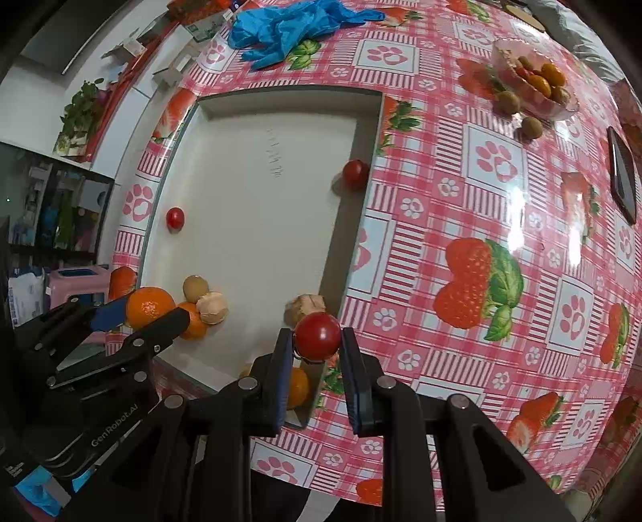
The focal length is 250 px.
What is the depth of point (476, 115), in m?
0.17
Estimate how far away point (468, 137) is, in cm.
17.8
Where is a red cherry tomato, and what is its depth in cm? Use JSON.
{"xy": [316, 335], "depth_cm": 10.8}
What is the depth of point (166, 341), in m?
0.13
